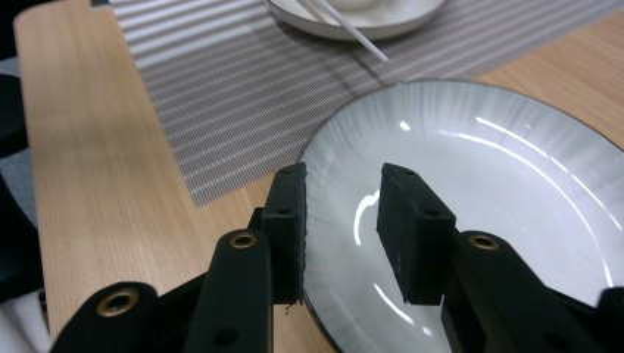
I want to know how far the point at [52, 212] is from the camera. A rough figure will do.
Somewhere near 19 centimeters.
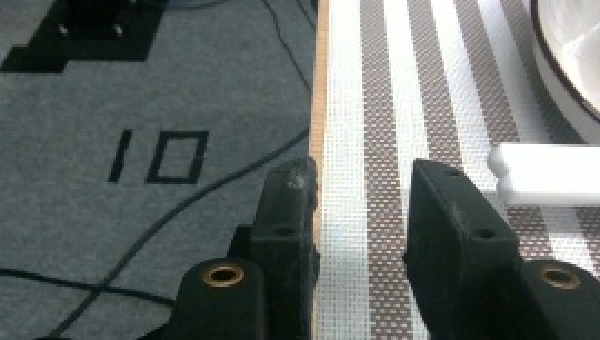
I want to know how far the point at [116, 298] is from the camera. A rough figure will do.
Somewhere near 82 centimeters.
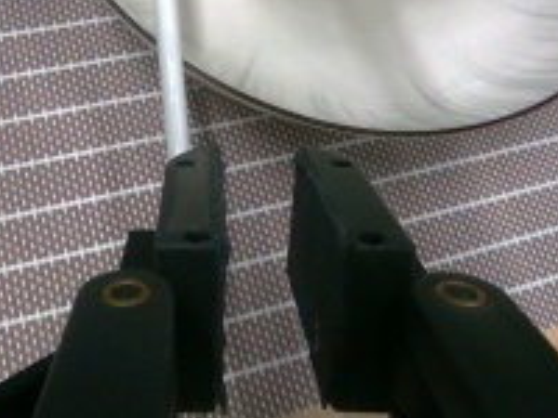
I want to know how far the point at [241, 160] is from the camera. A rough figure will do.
Somewhere near 16 centimeters.
